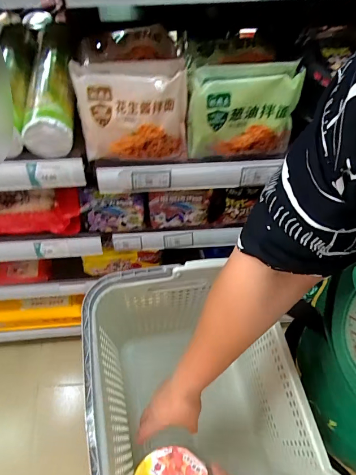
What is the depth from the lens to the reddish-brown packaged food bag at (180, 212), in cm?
65.0
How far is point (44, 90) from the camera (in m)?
0.46
